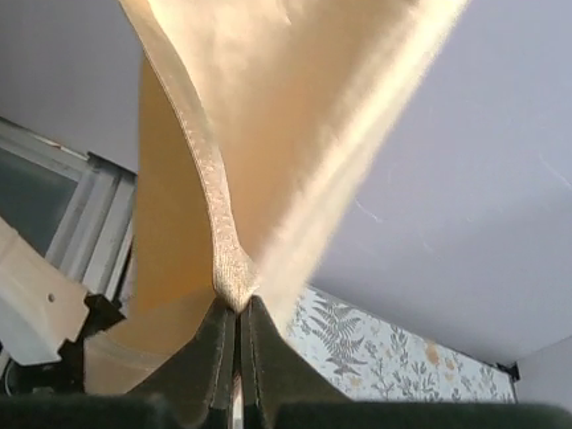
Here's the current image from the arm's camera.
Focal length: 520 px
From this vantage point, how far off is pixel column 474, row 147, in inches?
25

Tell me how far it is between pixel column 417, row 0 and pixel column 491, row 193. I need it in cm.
51

